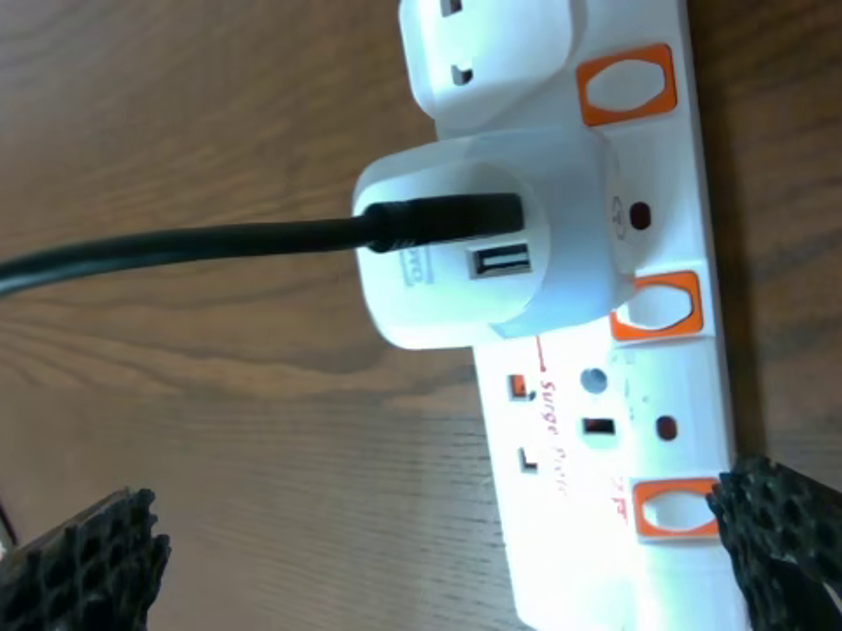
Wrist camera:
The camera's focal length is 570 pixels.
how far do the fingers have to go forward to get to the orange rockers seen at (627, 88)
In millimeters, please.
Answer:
About 74 millimeters.
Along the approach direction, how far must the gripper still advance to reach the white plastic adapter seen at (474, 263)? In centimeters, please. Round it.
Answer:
About 5 centimeters.
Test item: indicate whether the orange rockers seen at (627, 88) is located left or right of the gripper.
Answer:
Right.
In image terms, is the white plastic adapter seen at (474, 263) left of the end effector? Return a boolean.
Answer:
False
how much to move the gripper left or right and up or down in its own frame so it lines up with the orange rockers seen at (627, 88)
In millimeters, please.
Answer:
Right by 50 millimeters, up by 64 millimeters.
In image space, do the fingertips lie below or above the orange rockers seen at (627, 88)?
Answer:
Below.
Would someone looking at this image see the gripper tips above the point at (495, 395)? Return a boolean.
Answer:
False.
